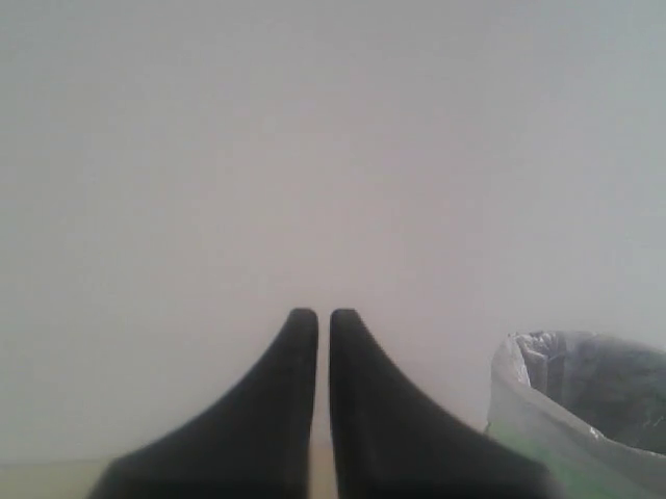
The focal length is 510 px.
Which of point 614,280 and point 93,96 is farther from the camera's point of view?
point 614,280

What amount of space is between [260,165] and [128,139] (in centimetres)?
15.0

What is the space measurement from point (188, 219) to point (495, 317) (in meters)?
0.475

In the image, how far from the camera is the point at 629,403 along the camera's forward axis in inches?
22.93

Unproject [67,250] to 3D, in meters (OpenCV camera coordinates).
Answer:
(-0.305, 0.027, 0.598)

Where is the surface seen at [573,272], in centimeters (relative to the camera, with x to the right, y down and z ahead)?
(36.8, 7.0, 78.2)

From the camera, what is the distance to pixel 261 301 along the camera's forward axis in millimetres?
679

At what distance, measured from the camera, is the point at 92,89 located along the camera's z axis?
0.552 m

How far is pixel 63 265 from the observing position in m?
0.602

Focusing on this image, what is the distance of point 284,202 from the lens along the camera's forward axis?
2.127 ft

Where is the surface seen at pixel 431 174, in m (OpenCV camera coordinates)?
(0.131, -0.068, 0.669)

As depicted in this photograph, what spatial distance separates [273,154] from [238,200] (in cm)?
7.2

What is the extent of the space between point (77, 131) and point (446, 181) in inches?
17.57

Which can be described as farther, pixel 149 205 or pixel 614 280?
pixel 614 280

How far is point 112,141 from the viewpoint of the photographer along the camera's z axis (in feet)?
1.882

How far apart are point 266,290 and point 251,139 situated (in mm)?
200

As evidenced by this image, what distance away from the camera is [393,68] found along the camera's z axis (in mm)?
618

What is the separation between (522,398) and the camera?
44.0 centimetres

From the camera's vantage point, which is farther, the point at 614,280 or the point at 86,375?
the point at 614,280

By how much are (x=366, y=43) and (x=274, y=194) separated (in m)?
0.213

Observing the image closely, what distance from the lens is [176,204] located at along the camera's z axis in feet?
2.021
